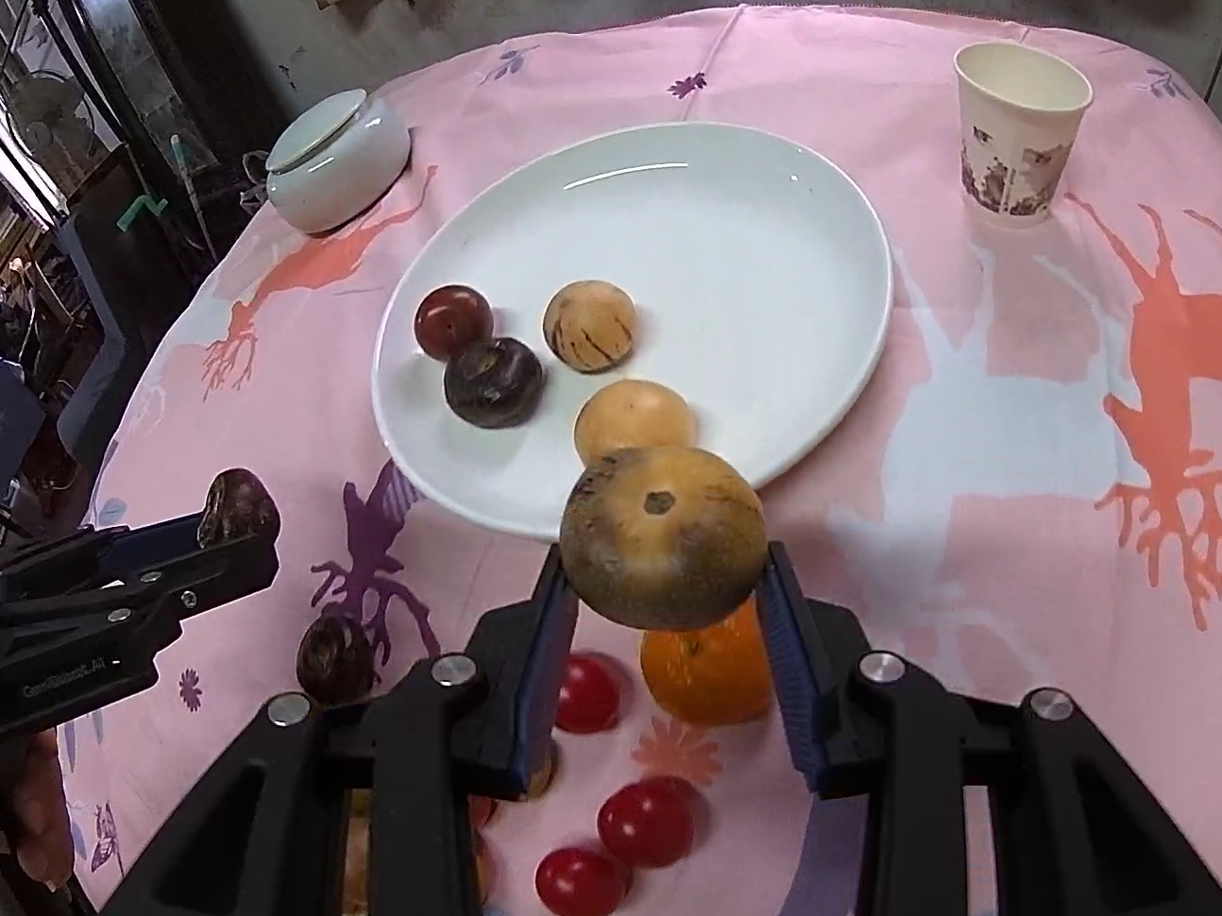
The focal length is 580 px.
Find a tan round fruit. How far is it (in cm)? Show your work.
Pixel: (665, 535)
Edge pixels: (559, 538), (766, 538)
Size in pixels = 766 - 559 = 207 px
Actual size ~ 4.0 cm
Depth = focal length * actual size / size in pixels = 580 * 4.0 / 207 = 11.2 cm
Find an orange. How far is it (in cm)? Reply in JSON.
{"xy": [706, 676], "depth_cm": 16.4}
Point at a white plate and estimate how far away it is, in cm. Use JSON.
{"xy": [754, 262], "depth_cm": 28.4}
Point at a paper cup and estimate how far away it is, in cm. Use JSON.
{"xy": [1010, 151], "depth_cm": 22.0}
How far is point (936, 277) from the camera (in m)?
0.256
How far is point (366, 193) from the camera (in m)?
0.413
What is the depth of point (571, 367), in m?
0.263
